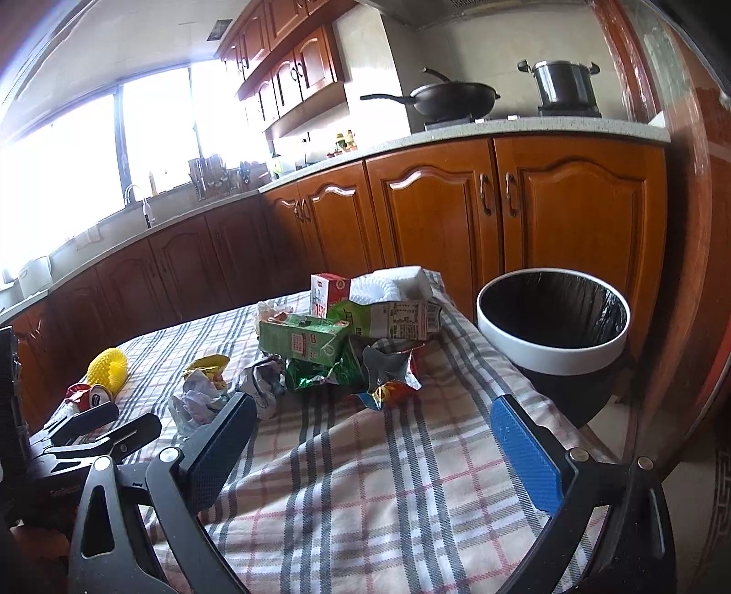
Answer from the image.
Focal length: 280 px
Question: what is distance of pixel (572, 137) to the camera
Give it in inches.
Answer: Its depth is about 16.4 in.

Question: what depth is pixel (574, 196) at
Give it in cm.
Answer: 49.2 cm.

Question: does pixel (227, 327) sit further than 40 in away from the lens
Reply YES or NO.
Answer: NO

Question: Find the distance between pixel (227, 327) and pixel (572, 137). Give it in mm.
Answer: I'd say 837 mm.

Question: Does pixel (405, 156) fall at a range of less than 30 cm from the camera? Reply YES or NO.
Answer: NO

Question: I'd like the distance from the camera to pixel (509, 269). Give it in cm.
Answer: 71.1 cm from the camera.

